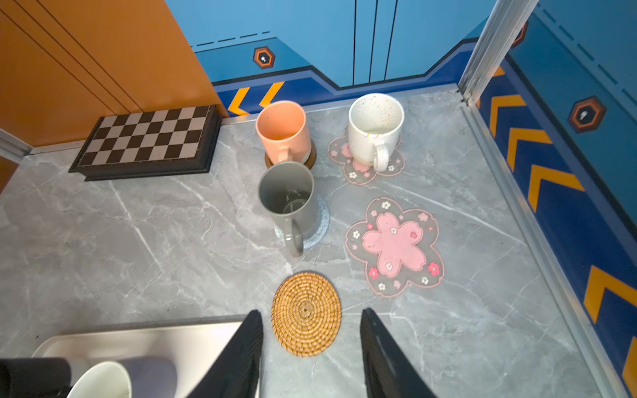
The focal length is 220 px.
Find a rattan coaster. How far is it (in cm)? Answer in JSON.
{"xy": [306, 304], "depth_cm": 34.4}
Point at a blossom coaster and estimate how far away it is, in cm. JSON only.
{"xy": [390, 241], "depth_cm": 37.2}
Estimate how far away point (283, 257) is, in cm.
38.7
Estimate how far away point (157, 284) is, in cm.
39.7
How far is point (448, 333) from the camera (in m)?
0.31
